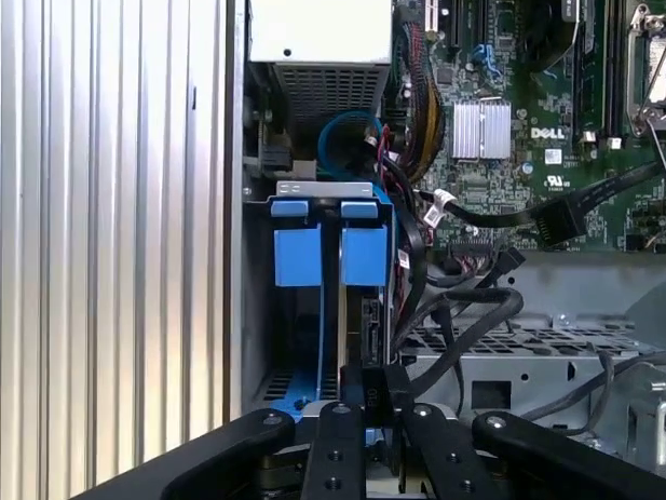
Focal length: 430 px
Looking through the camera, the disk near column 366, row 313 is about 20.1 centimeters away.
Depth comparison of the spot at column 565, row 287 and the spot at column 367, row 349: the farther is the spot at column 565, row 287.
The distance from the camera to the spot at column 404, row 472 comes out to 10.7 centimeters.
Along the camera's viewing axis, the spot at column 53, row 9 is 35.1 centimeters out.
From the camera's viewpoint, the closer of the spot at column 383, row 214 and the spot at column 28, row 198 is the spot at column 383, row 214.
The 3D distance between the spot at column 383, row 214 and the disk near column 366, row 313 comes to 4.7 centimeters.
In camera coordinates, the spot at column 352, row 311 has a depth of 20.1 centimeters.
